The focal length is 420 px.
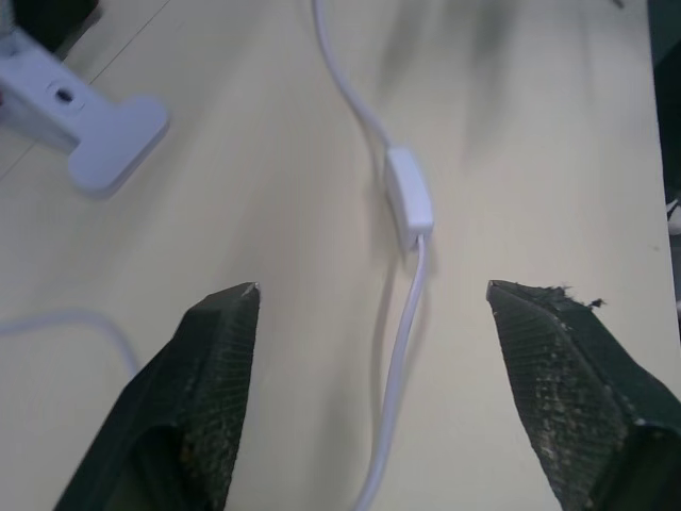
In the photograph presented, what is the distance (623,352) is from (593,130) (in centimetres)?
28.6

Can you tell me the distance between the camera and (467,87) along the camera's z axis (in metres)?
0.31

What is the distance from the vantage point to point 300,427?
194mm

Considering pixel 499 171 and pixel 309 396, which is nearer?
pixel 309 396

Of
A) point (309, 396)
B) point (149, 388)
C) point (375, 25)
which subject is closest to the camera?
point (149, 388)

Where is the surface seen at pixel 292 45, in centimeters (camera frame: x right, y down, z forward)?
(-3.7, -16.0, 31.4)

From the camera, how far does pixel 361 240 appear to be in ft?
0.80

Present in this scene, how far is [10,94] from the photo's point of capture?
9.76 inches

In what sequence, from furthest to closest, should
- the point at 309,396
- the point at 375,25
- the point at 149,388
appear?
the point at 375,25
the point at 309,396
the point at 149,388

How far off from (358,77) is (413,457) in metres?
0.25

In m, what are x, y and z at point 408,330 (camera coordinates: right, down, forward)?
(0.035, 0.038, 0.218)

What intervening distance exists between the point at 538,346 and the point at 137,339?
7.59 inches

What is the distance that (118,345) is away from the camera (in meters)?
0.21

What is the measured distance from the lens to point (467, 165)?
27.3 centimetres

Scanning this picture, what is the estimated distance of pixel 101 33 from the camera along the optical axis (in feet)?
1.02

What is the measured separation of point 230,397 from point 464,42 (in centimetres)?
34.5

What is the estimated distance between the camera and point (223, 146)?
27.1 cm

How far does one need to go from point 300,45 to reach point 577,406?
316 millimetres

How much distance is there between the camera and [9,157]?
0.26 meters

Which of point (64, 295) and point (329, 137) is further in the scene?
point (329, 137)

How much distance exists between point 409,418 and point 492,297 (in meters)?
0.12

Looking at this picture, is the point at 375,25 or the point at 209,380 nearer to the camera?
the point at 209,380

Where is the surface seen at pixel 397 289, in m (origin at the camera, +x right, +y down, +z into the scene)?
(0.031, 0.018, 0.231)
